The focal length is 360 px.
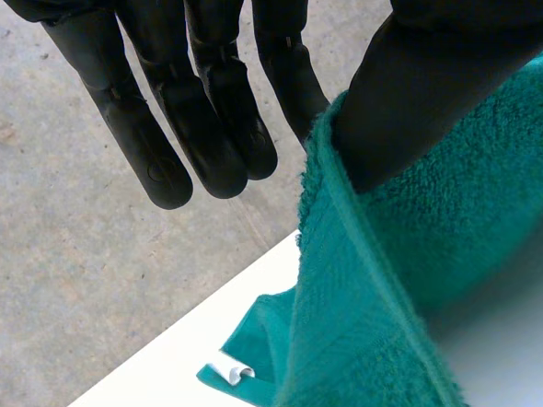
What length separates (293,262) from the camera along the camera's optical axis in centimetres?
56.1

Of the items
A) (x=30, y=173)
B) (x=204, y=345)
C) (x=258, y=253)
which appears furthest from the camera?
(x=258, y=253)

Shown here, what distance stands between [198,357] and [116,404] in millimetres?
129

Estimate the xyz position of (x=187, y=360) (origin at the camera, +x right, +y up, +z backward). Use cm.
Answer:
(-10.7, -19.9, -45.4)

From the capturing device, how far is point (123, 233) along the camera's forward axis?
0.608 meters

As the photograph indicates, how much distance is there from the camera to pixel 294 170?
28.64 inches

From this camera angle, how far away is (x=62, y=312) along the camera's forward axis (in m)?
0.569

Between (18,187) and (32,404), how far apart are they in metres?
0.337

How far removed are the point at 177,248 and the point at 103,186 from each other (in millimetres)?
162

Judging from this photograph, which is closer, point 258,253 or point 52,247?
point 52,247

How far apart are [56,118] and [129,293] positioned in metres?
0.313

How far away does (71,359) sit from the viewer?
1.873 ft

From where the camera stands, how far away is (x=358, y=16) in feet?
2.637

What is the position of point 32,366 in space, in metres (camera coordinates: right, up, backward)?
(-0.371, -0.254, -0.551)

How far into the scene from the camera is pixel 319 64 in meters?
0.762

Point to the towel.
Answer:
[385, 300]

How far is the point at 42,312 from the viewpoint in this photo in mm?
560

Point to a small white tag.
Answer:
(237, 375)

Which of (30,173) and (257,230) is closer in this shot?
(30,173)
